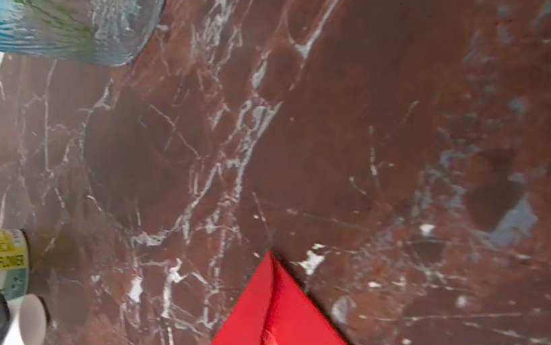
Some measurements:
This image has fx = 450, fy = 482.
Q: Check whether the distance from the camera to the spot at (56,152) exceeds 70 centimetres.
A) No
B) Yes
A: A) No
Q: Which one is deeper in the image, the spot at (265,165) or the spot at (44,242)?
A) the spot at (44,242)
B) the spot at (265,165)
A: A) the spot at (44,242)
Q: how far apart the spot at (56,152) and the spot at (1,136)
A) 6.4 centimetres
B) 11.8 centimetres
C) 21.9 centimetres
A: C) 21.9 centimetres
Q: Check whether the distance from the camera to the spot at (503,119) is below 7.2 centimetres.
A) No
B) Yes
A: A) No
